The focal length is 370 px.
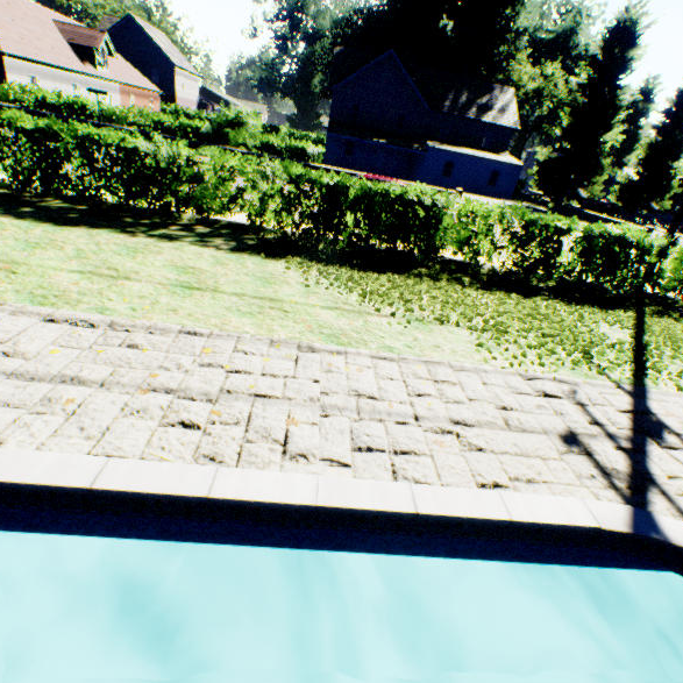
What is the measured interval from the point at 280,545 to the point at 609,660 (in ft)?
13.1

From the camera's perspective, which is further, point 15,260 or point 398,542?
point 15,260

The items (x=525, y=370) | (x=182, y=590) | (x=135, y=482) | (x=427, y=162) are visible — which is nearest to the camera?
(x=135, y=482)

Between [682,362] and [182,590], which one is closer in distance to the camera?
[182,590]

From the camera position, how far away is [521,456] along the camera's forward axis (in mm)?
3956

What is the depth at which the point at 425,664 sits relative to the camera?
179 inches

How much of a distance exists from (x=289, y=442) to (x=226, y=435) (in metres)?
0.58

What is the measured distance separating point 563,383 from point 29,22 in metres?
43.5

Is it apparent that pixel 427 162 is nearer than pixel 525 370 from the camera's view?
No

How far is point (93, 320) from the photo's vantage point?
4808 mm

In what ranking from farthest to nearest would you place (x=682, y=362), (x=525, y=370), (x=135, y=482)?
1. (x=682, y=362)
2. (x=525, y=370)
3. (x=135, y=482)

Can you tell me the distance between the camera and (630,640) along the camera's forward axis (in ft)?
13.0

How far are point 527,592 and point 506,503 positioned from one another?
1.33 metres

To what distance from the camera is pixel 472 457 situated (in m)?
3.81

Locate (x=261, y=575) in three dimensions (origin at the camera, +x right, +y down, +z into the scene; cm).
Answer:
(-74, 216, 350)

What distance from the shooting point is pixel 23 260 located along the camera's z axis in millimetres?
6002

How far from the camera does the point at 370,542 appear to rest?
3324 millimetres

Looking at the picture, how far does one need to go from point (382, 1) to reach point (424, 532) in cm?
7417

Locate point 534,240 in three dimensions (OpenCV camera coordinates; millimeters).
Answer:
(5127, -2693, 9746)

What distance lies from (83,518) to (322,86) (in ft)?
305

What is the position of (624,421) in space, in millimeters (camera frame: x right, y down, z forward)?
(3752, 1060, 4907)

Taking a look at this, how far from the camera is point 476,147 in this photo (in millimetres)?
40679

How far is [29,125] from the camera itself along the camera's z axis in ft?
26.1
